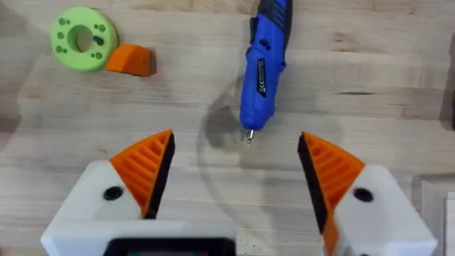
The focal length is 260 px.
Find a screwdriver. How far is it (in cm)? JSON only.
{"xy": [271, 24], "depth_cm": 33.6}
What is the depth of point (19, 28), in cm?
38.7
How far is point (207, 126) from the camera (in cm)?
39.1
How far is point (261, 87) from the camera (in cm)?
33.8
